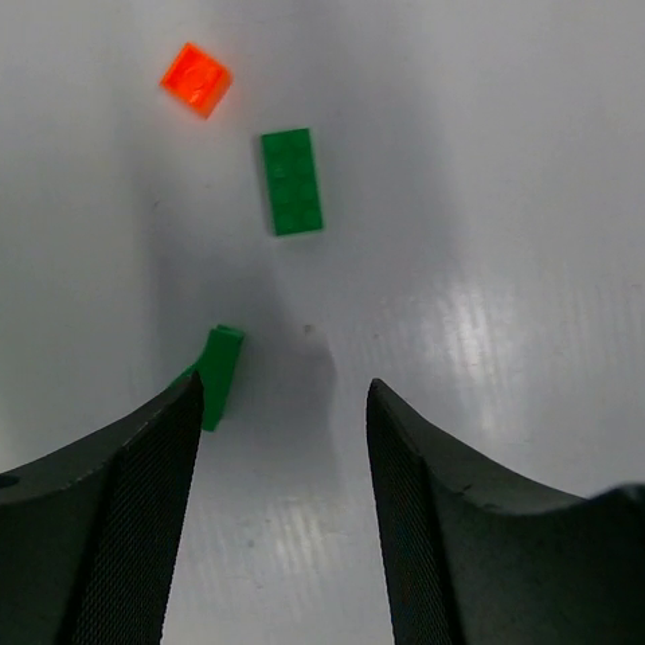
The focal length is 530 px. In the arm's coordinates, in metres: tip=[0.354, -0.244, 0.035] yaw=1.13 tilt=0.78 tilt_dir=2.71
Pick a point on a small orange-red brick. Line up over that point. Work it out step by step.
Small orange-red brick: at (195, 79)
Spot straight below the gripper: (286, 371)
Gap right in the image: about -0.028 m
Gap up in the image: about 0.091 m
Image right, in the arm's axes = (cos(yaw), sin(yaw)) = (cos(1.13), sin(1.13)) = (0.427, 0.904)
Image up, in the arm's axes = (-sin(yaw), cos(yaw)) = (-0.904, 0.427)
Move = gap right * image right + gap up * image up = -0.028 * (0.427, 0.904) + 0.091 * (-0.904, 0.427) = (-0.094, 0.014) m
New position = tip + move = (0.354, -0.244) + (-0.094, 0.014) = (0.260, -0.230) m
Length of the move = sqrt((-0.094)^2 + 0.014^2) = 0.095 m
Lined up before the move (within 0.02 m)? 0.095 >= 0.02, so no
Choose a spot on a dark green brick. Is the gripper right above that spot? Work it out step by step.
Dark green brick: at (218, 378)
Spot straight below the gripper: (286, 371)
Gap right in the image: about -0.021 m
Gap up in the image: about -0.001 m
Image right, in the arm's axes = (cos(yaw), sin(yaw)) = (cos(1.13), sin(1.13)) = (0.427, 0.904)
Image up, in the arm's axes = (-sin(yaw), cos(yaw)) = (-0.904, 0.427)
Move = gap right * image right + gap up * image up = -0.021 * (0.427, 0.904) + (-0.001) * (-0.904, 0.427) = (-0.008, -0.019) m
New position = tip + move = (0.354, -0.244) + (-0.008, -0.019) = (0.346, -0.263) m
Length of the move = sqrt((-0.008)^2 + (-0.019)^2) = 0.021 m
Lined up (within 0.02 m)? 0.021 >= 0.02, so no
